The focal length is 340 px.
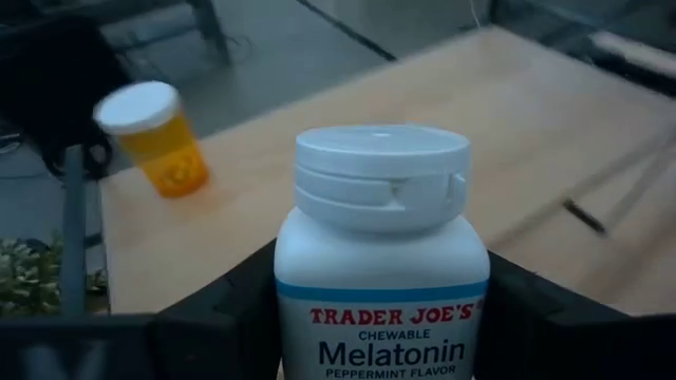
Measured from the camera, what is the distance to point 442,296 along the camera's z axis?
2.62 inches

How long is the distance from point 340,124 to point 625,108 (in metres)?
0.216

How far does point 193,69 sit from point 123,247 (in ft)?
8.010

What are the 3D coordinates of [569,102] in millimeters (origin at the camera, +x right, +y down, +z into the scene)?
(180, -71, 265)

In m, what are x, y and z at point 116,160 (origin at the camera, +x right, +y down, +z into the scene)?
(-1.171, -0.170, 1.776)

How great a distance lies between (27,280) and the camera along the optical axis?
0.203 metres

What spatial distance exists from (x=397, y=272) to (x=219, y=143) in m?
0.242

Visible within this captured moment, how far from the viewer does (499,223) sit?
0.652 ft

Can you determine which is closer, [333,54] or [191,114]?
[191,114]

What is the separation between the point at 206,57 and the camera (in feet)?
7.921

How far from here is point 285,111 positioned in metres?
0.294

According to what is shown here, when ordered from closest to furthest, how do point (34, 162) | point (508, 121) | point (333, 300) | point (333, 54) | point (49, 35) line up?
point (333, 300), point (508, 121), point (49, 35), point (34, 162), point (333, 54)

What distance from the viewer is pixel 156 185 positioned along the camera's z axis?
22.9 centimetres

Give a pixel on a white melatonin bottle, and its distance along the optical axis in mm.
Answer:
[382, 253], 65 mm

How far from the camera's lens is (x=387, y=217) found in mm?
64

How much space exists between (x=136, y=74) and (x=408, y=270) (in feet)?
9.070

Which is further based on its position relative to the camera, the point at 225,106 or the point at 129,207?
the point at 225,106

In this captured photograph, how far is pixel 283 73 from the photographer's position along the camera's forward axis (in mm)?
2201
